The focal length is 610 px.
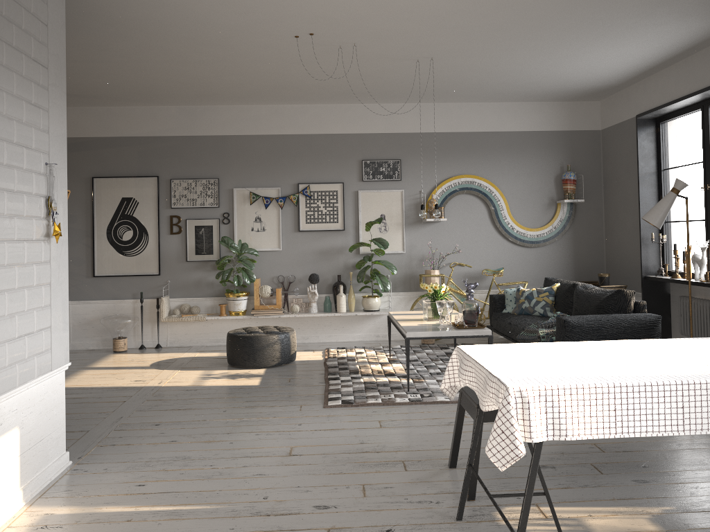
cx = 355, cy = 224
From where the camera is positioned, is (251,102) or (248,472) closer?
(248,472)

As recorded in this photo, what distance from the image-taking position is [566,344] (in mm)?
2807

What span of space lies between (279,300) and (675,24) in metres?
4.99

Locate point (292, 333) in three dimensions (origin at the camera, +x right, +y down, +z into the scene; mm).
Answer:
(-647, 1142, 6398)

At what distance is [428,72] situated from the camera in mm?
6372

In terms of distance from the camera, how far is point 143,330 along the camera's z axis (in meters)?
7.59

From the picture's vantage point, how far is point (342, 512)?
2.89 meters

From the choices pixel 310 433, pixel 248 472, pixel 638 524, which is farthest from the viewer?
pixel 310 433

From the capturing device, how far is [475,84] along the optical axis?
22.8 ft

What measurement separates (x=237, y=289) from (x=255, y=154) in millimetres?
1703

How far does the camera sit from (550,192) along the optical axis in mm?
7887

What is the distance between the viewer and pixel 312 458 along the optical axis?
362cm

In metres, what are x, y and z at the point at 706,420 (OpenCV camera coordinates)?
(1.19, 0.67, 2.07)

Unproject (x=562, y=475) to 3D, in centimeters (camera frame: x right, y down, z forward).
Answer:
(111, 134, 327)

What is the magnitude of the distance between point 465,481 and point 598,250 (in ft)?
19.1

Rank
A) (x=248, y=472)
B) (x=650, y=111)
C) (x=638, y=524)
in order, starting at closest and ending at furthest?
(x=638, y=524) → (x=248, y=472) → (x=650, y=111)

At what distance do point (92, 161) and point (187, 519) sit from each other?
5.78 meters

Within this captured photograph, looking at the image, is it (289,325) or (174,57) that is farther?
(289,325)

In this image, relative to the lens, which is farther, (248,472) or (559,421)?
(248,472)

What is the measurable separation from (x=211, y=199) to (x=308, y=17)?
3.51m

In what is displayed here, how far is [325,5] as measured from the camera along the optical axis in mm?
4476

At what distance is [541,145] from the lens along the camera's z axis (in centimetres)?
790

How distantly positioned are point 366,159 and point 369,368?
2.89m
